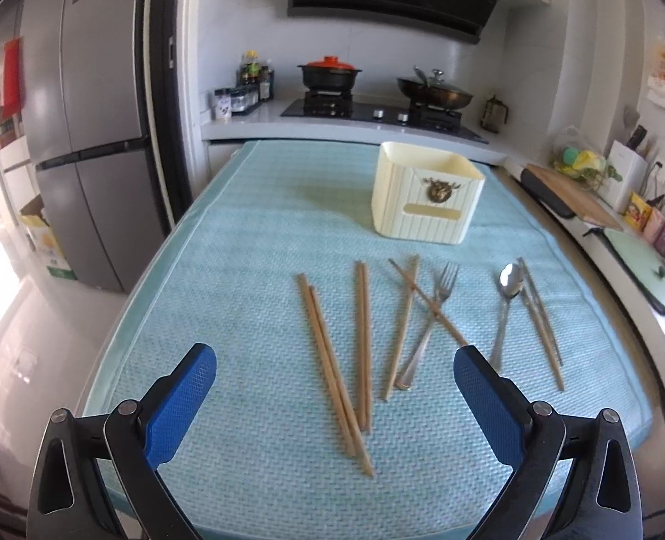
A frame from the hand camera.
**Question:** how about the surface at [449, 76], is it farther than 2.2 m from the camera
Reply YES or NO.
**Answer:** NO

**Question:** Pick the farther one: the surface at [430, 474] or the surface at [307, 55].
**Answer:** surface at [307, 55]

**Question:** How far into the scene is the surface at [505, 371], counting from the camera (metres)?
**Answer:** 0.271

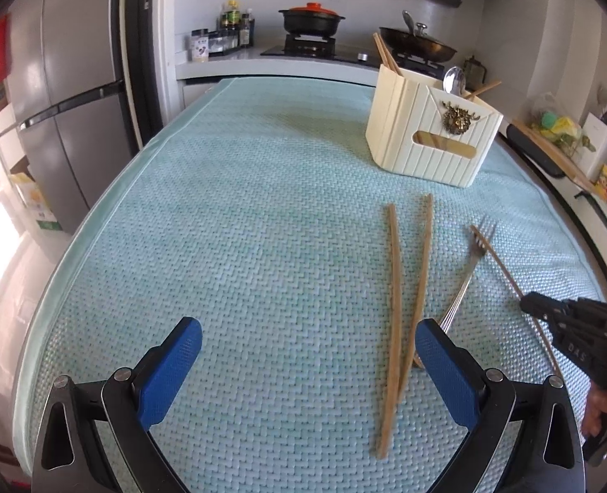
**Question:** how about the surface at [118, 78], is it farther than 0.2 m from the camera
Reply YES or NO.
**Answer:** YES

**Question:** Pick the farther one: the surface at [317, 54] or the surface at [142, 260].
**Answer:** surface at [317, 54]

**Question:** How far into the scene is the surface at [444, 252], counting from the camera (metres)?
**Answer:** 0.220

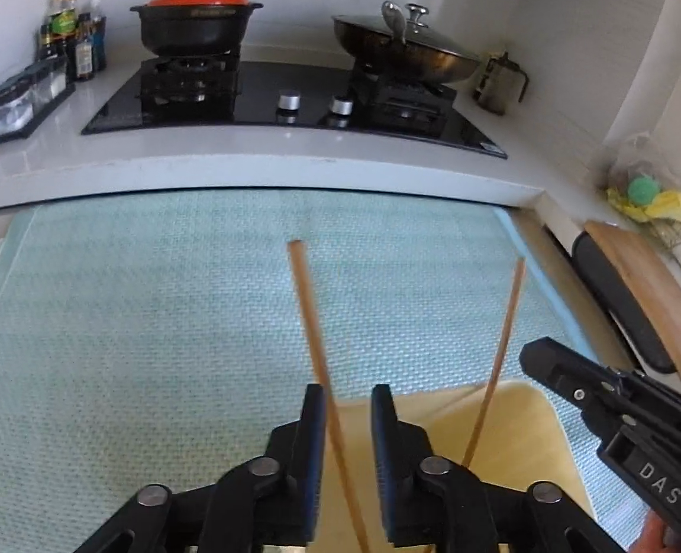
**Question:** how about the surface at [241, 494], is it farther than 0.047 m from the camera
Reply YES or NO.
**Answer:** YES

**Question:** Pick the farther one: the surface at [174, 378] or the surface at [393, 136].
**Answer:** surface at [393, 136]

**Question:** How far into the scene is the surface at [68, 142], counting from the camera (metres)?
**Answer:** 0.401

